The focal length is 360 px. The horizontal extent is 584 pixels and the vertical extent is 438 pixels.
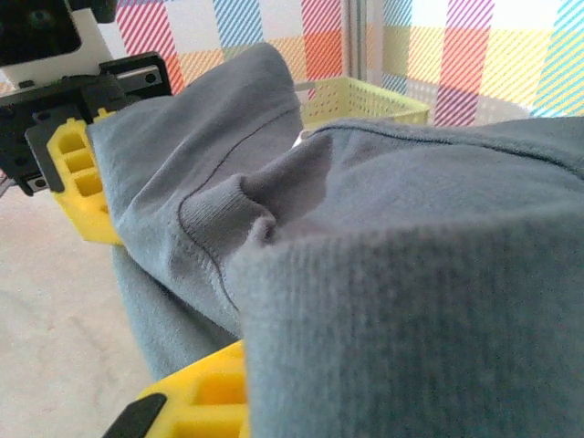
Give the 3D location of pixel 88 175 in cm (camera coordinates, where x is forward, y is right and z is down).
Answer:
(16.6, -9.3, -2.1)

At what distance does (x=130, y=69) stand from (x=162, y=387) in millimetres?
197

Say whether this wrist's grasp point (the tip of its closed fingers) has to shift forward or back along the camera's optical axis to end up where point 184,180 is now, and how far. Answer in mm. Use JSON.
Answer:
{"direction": "forward", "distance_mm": 37}

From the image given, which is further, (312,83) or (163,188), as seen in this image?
(312,83)

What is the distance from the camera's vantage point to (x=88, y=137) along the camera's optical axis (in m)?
0.170

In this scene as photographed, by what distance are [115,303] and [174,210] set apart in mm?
269

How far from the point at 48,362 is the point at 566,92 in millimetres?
587

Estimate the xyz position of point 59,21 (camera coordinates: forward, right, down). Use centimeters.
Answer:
(15.6, -10.0, -8.7)

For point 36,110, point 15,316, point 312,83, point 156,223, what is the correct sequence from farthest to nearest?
point 312,83 → point 15,316 → point 36,110 → point 156,223

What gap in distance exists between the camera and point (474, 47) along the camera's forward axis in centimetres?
50.6

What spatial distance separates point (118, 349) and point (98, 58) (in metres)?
0.219

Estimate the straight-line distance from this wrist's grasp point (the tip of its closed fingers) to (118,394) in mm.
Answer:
223

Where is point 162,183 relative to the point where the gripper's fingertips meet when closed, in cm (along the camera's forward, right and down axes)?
(3.8, -4.7, -4.8)

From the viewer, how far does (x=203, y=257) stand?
110 mm

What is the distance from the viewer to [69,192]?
161 millimetres

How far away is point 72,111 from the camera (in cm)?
18.3

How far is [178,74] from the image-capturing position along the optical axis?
69.7 centimetres

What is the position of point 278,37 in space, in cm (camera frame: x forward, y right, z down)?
(73.0, -1.8, -37.4)

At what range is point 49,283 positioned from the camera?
1.237ft

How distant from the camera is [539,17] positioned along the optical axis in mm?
413

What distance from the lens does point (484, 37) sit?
49.0 centimetres

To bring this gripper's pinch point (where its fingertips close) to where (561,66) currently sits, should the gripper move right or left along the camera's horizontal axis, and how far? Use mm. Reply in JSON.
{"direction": "right", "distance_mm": 311}

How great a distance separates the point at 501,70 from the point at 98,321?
0.565 metres

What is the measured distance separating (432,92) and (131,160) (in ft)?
1.946

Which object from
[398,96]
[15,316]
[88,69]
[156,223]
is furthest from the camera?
[398,96]

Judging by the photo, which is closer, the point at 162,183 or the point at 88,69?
the point at 162,183
